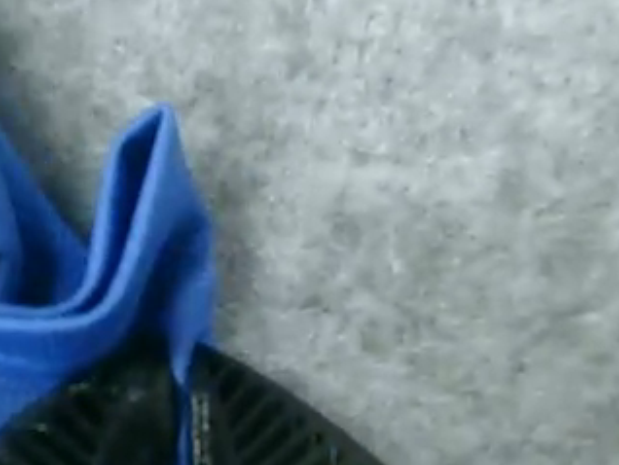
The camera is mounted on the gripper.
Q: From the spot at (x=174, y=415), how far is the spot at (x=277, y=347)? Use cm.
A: 1.8 cm.
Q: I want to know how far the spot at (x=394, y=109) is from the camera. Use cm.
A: 11.9 cm.
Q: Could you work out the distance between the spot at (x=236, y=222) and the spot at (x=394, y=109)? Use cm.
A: 2.6 cm.
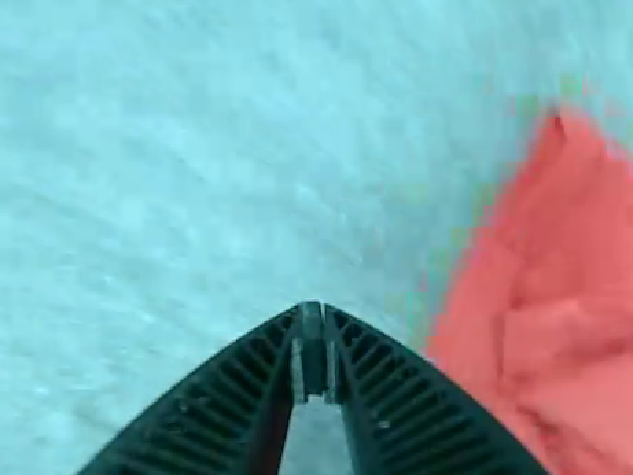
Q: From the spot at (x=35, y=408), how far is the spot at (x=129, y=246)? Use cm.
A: 4.8 cm.
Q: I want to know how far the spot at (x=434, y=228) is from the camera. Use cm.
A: 18.6 cm.
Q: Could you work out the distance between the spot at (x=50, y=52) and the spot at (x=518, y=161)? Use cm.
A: 13.4 cm.
